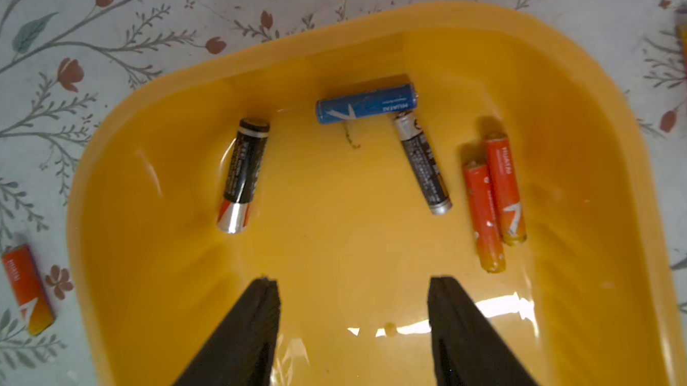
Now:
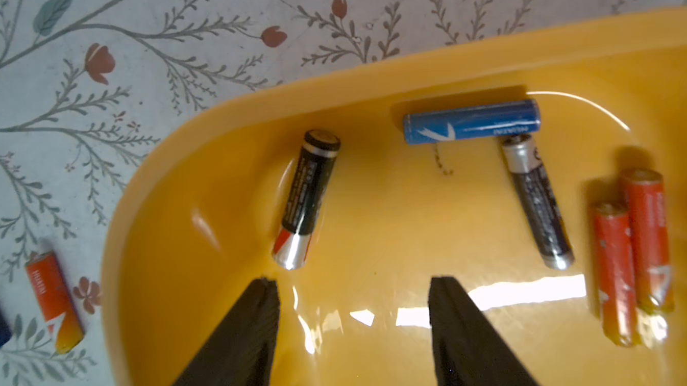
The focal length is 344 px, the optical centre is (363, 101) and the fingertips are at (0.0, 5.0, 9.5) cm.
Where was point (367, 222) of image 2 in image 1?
[295, 191]
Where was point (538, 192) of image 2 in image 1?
[419, 154]
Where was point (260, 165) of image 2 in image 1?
[205, 149]
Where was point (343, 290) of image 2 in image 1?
[279, 250]
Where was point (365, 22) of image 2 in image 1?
[287, 31]
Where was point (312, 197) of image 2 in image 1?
[247, 171]
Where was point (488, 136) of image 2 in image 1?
[380, 114]
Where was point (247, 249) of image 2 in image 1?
[195, 219]
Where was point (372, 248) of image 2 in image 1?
[301, 213]
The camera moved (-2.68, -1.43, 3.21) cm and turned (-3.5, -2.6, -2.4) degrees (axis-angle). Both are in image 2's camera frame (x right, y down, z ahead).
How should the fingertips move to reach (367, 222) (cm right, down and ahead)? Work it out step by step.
In image 1: (295, 191)
Lens distortion: small
Without the rotation = (295, 191) rotated by (3.5, 2.6, 2.4) degrees = (309, 166)
Parallax in x = 309 − 367 = -58 px
Pixels from centre = 309 − 363 = -54 px
Depth = (focal length × move right − pixels from centre × move ahead) / parallax = (344 × (-2.68) − (-54) × 3.21) / (-58) = (-921.92 − (-173.34)) / (-58) = -748.58 / (-58) = 12.9 cm
Right of the camera ≈ 0.2 cm
Down from the camera ≈ 4.3 cm
Offset = (right, down, depth) − fingertips = (0.2, 4.3, 12.9) − (0.0, 5.0, 9.5) = (0.2, -0.7, 3.4) cm
Between the fingers? no
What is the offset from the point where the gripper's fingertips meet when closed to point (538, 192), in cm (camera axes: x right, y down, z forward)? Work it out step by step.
In image 1: (419, 154)
Lens distortion: small
Without the rotation = (419, 154) rotated by (3.5, 2.6, 2.4) degrees = (433, 136)
Parallax in x = 433 − 538 = -105 px
Pixels from centre = 433 − 363 = 70 px
Depth = (focal length × move right − pixels from centre × move ahead) / parallax = (344 × (-2.68) − 70 × 3.21) / (-105) = (-921.92 − 224.7) / (-105) = -1146.62 / (-105) = 10.9 cm
Right of the camera ≈ 5.5 cm
Down from the camera ≈ 2.7 cm
Offset = (right, down, depth) − fingertips = (5.5, 2.7, 10.9) − (0.0, 5.0, 9.5) = (5.5, -2.3, 1.4) cm
Between the fingers? no
